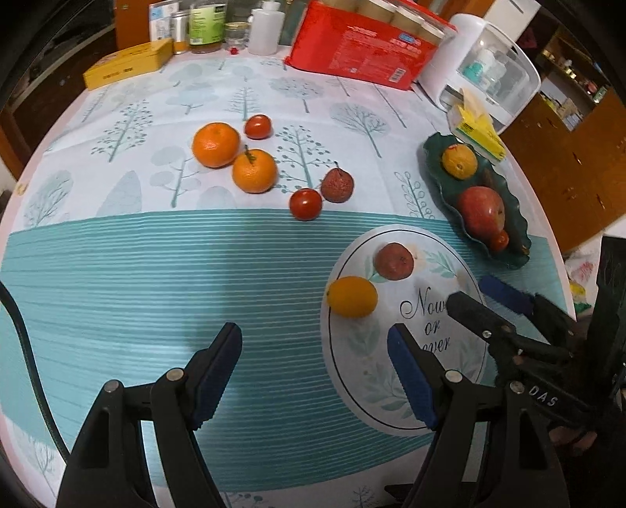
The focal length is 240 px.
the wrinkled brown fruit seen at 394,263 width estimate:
32 mm.
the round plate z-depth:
173 mm.
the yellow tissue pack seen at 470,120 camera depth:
344 mm.
